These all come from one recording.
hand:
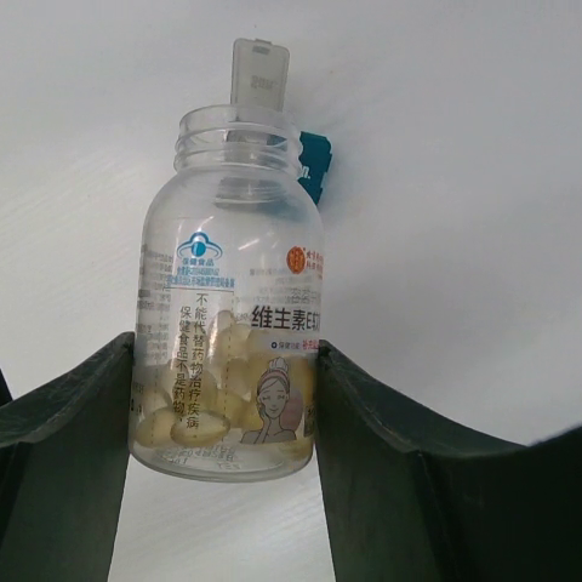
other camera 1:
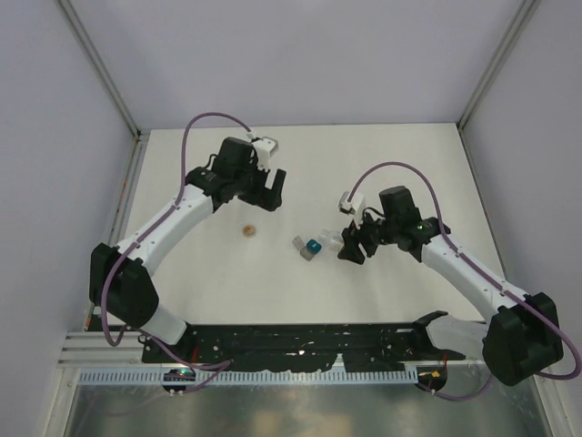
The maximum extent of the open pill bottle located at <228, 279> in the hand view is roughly 9.2 cm.
